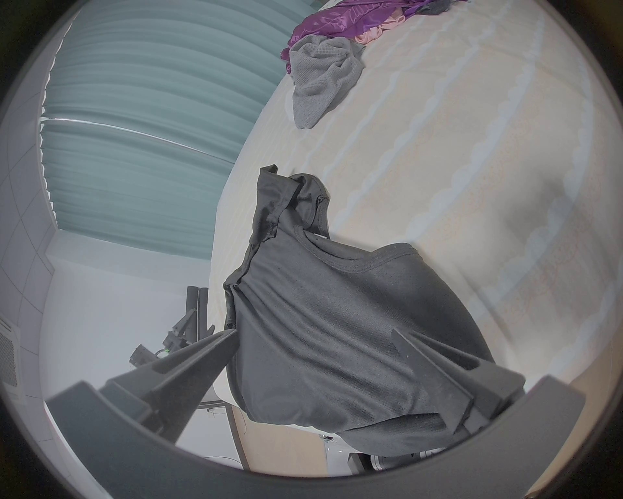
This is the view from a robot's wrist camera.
Q1. Who's farther from the camera here, the surface at <381, 169> or the surface at <254, 357>?
[A] the surface at <381, 169> [B] the surface at <254, 357>
A1. B

Q2. i need the depth for the surface at <331, 186>
[A] 22.0 centimeters [B] 42.2 centimeters
A2. A

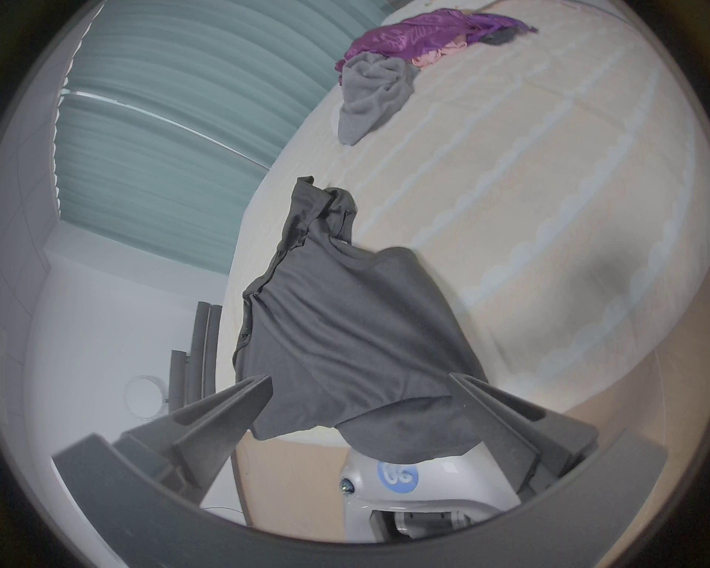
Q3. Who's farther from the camera here, the surface at <260, 185> or the surface at <271, 260>?
[A] the surface at <260, 185> [B] the surface at <271, 260>
A3. A

Q4. i need the depth for the surface at <437, 202>
[A] 26.7 centimeters [B] 39.3 centimeters [C] 18.1 centimeters
A4. C

